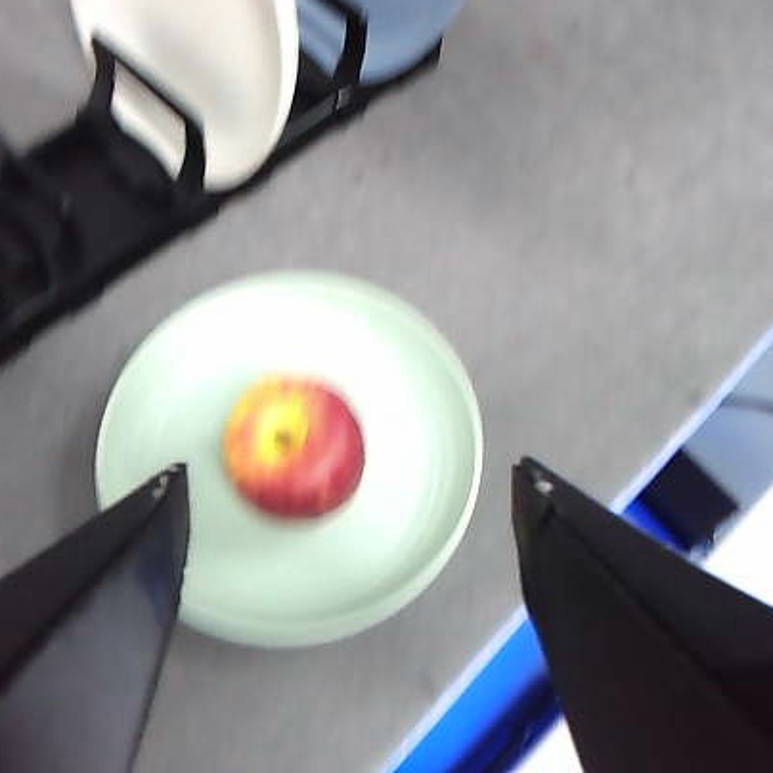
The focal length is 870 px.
how far left-right is the rack near <33, 238> relative to the hand
1) left: 192 mm
2) right: 192 mm
1)
Along the gripper's axis, how far is the rack near <33, 238> ahead of the jaws?
1) 180 mm
2) 83 mm
3) 391 mm
3)
